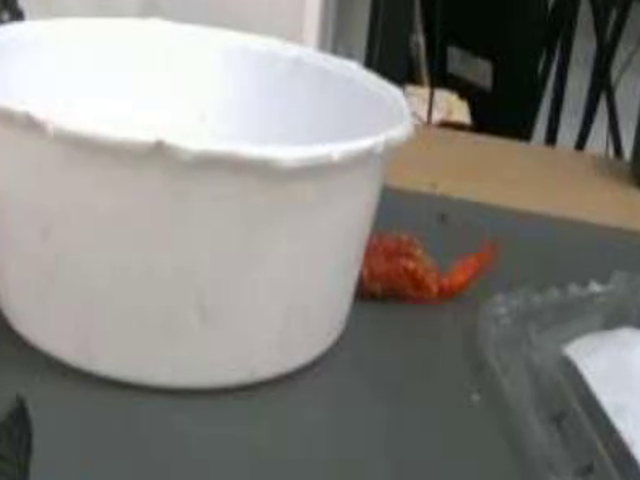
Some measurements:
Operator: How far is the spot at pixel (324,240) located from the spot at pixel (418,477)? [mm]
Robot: About 85 mm, straight-line.
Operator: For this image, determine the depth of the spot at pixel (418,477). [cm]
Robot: Somewhere near 32 cm.
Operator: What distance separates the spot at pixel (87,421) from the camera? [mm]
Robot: Somewhere near 316 mm.
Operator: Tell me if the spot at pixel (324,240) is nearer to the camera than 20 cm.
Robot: nope
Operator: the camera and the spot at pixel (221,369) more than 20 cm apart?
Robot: yep
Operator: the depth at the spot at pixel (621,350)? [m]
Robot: I'd estimate 0.37 m.
